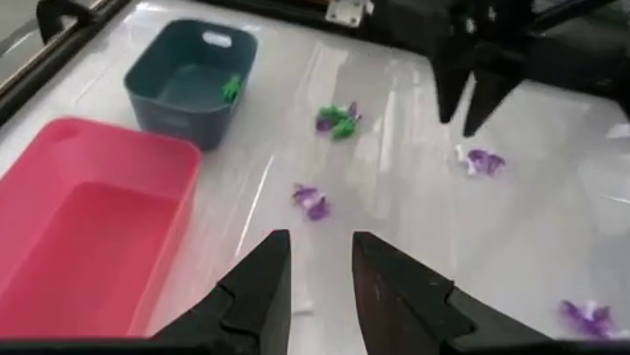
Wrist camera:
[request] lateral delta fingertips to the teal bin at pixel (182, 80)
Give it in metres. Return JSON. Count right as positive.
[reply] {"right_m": -0.129}
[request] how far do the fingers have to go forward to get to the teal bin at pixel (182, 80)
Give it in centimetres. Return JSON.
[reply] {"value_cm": 40.6}
